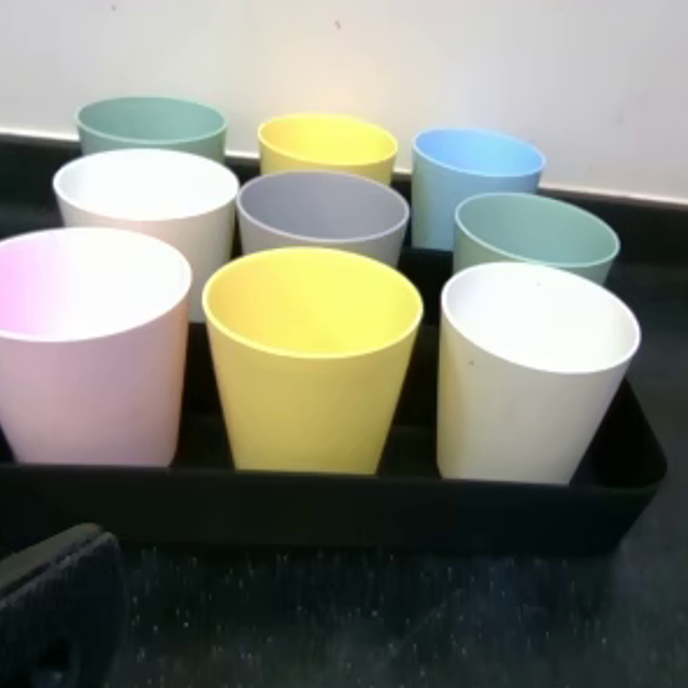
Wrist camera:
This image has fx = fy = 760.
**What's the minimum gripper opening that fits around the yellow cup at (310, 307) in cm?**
6.6 cm.

